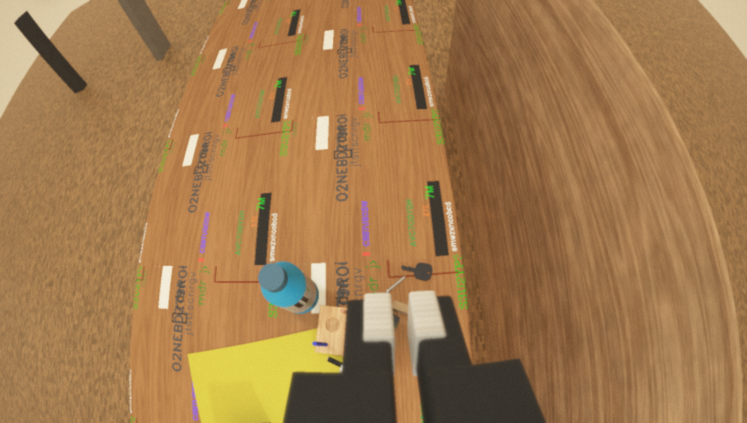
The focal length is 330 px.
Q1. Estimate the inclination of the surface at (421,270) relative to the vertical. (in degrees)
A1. 90

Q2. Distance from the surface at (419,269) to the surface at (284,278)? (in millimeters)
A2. 188

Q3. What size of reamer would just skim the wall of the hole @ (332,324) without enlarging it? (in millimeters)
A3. 20

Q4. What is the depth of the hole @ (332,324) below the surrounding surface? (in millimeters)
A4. 6

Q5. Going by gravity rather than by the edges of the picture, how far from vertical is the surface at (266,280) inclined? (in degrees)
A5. 90

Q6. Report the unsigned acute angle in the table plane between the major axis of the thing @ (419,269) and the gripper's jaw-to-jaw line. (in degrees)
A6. 16

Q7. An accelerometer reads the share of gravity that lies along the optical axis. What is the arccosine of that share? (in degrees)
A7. 24

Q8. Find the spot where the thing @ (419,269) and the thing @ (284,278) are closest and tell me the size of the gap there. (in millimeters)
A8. 117

